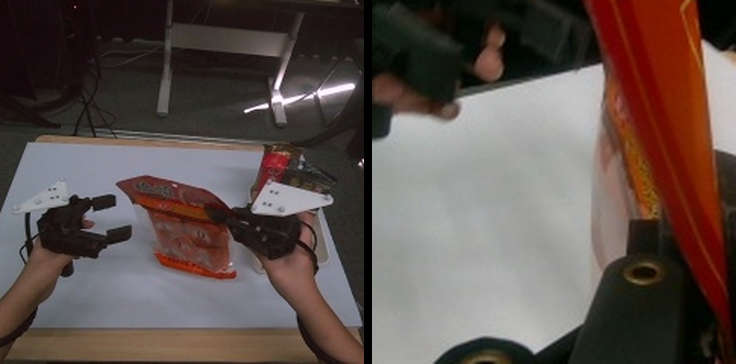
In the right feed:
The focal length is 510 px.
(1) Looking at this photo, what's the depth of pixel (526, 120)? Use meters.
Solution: 0.556 meters
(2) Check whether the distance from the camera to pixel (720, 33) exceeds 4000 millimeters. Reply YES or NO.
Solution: NO
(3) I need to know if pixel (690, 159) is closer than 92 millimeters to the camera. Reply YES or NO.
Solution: YES
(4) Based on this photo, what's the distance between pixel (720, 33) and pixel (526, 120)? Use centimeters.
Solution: 125.6 centimeters
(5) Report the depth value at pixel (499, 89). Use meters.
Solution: 0.599 meters
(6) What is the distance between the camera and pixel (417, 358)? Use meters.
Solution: 0.363 meters
